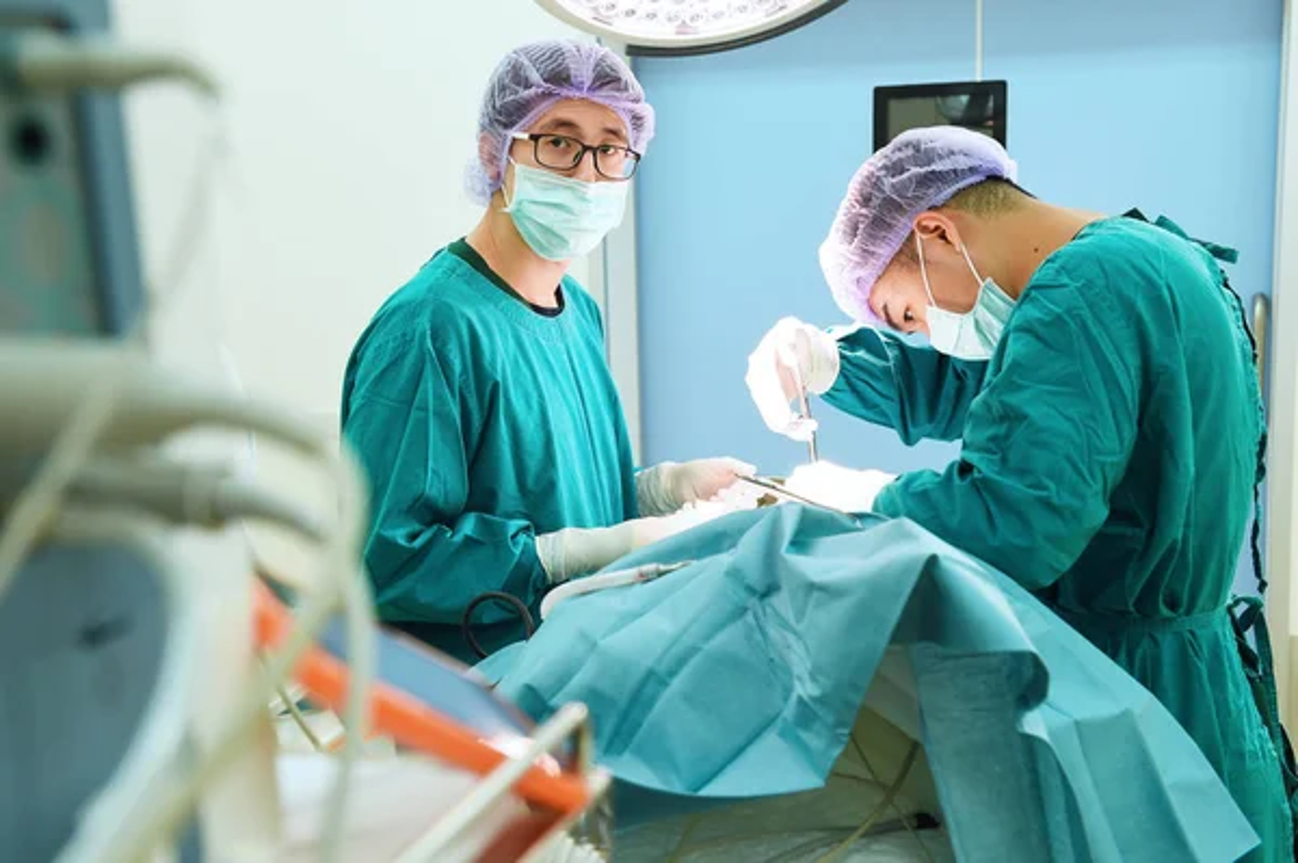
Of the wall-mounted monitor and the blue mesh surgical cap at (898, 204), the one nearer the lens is the blue mesh surgical cap.
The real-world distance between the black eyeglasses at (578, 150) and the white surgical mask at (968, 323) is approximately 0.5 m.
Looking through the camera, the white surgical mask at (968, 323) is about 1.8 m away.
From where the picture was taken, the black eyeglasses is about 1.9 m away.
